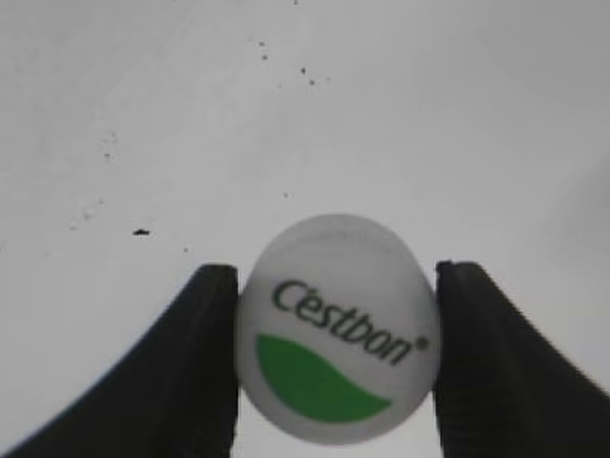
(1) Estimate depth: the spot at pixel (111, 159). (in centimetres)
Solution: 20 cm
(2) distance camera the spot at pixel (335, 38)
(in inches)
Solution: 7 in
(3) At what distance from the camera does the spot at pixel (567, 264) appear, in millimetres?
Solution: 182 mm
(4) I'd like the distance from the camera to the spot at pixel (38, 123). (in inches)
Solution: 8 in
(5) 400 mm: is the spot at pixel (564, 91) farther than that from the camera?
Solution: No
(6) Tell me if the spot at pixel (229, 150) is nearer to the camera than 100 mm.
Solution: No
